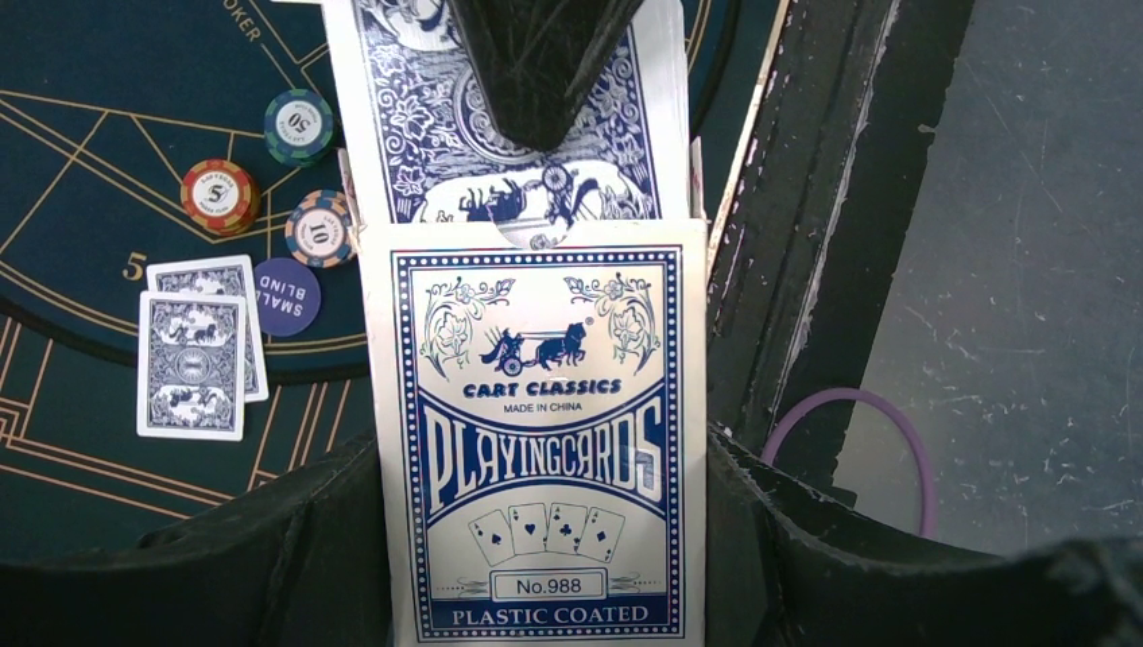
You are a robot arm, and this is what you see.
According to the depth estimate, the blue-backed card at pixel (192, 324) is 0.35 metres from the camera.
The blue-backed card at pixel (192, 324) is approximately 0.06 metres in width.
